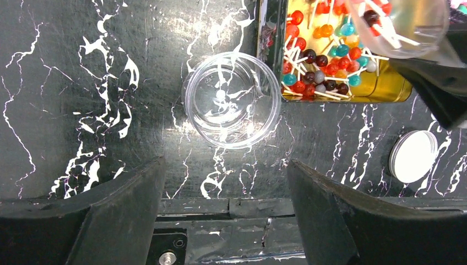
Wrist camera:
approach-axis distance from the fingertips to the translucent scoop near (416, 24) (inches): 3.9
